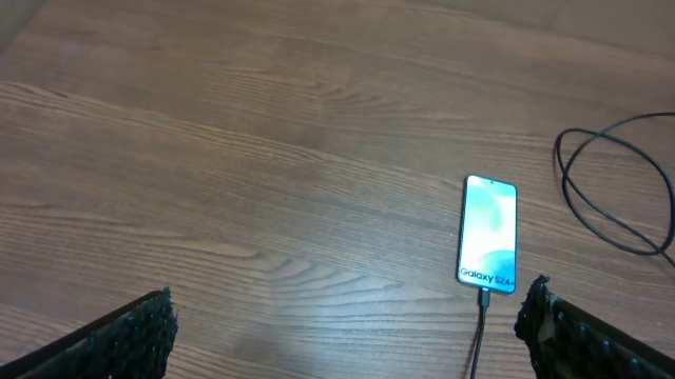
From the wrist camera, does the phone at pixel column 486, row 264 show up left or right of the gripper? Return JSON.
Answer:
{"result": "right"}
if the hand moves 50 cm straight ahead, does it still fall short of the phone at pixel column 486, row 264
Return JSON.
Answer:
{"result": false}
